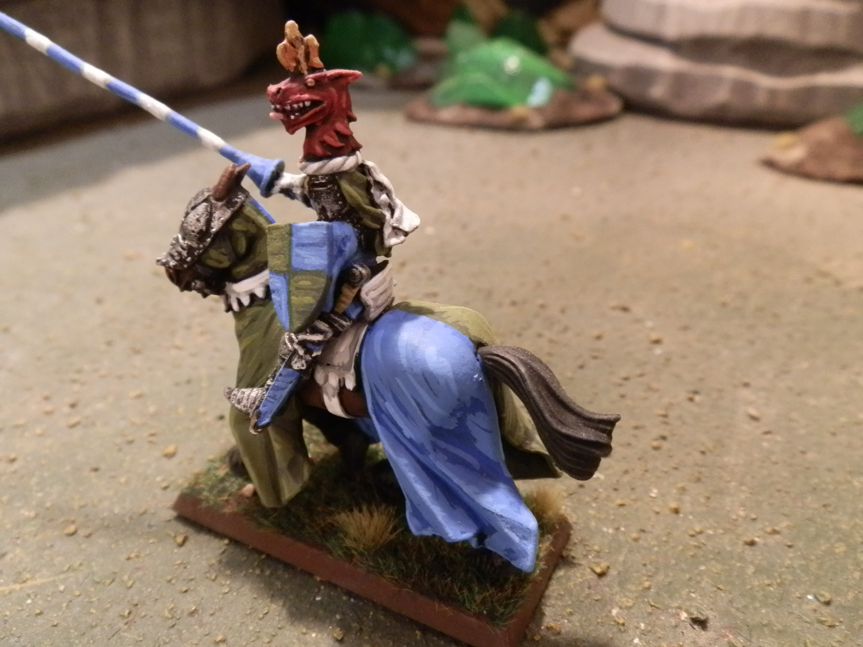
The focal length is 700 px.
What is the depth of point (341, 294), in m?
0.073
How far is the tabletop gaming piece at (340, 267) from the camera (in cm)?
8.6
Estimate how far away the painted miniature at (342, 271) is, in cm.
8.6
